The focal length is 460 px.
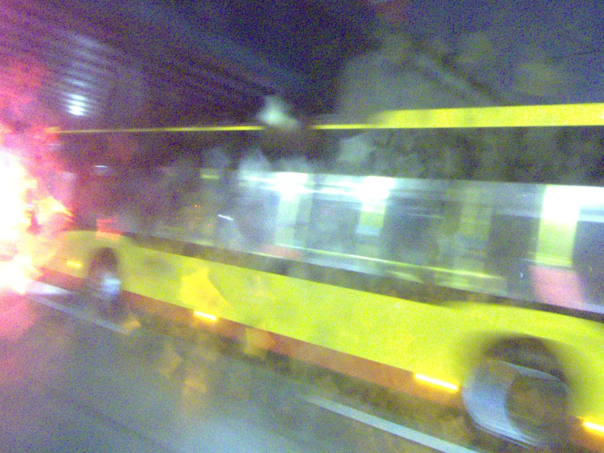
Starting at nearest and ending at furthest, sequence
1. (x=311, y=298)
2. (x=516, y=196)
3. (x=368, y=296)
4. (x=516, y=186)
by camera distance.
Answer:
(x=516, y=186) < (x=368, y=296) < (x=311, y=298) < (x=516, y=196)

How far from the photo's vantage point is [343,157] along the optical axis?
5.01m

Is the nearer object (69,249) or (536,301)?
(536,301)

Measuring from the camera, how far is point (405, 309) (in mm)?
4330

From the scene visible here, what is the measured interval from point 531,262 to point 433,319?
0.97m

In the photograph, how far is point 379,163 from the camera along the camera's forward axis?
15.5 feet

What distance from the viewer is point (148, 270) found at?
6.47 metres

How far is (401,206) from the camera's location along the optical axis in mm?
6992

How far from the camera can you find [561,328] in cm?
359

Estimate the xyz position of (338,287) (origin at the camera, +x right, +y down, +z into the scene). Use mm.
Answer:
(385, 611, 4756)

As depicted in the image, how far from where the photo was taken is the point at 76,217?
7.54 m

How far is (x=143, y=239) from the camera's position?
265 inches

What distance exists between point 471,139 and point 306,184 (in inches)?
135

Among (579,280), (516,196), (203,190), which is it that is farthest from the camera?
(203,190)

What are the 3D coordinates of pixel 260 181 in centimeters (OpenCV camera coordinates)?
(-58, -61, 659)

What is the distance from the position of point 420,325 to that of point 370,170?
1.59m

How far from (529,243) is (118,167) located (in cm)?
584

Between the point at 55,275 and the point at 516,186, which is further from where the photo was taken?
the point at 55,275

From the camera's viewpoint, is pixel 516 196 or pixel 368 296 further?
pixel 516 196

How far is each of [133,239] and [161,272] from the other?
83 cm

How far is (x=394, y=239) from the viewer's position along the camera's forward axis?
713 centimetres

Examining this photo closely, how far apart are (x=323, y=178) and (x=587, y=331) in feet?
9.50

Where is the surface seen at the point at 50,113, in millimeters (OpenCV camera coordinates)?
(-10337, -4487, 19440)
